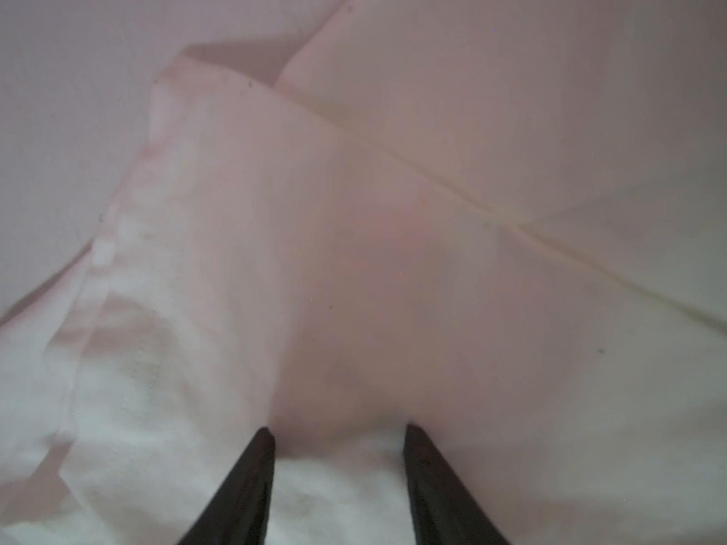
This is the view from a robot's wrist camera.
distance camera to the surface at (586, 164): 8.4 cm
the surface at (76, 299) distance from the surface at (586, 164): 16.6 cm
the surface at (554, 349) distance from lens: 9.2 cm
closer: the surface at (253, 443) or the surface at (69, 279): The surface at (253, 443)
